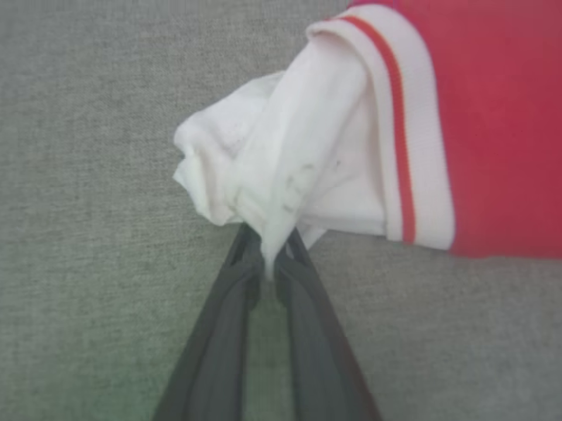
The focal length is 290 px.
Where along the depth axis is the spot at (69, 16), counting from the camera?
The depth is 4.9 inches.

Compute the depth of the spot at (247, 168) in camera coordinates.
Depth: 3.3 inches.

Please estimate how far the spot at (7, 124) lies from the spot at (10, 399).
I get 4.1 inches.

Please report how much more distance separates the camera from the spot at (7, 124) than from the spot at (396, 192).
Around 0.8 inches, I think.

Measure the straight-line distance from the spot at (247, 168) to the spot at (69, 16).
Somewhere around 4.9 inches.

